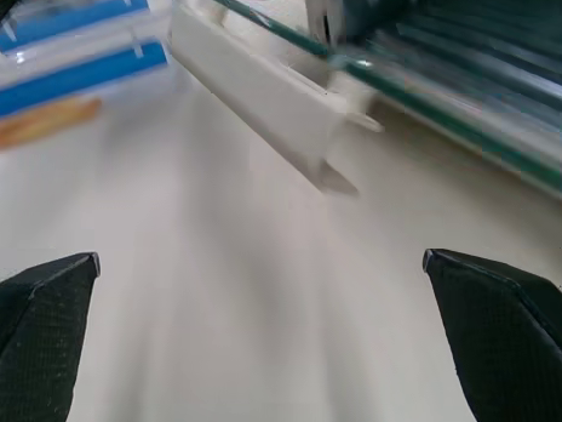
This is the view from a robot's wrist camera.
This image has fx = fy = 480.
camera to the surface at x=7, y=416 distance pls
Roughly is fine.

Roughly 6 centimeters

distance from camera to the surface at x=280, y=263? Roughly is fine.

Roughly 23 centimeters

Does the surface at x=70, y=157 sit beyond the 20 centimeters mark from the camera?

Yes

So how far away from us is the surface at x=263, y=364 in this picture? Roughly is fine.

Roughly 19 centimeters

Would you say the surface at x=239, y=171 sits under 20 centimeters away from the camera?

No

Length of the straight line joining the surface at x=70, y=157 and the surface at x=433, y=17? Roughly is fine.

Roughly 27 centimeters

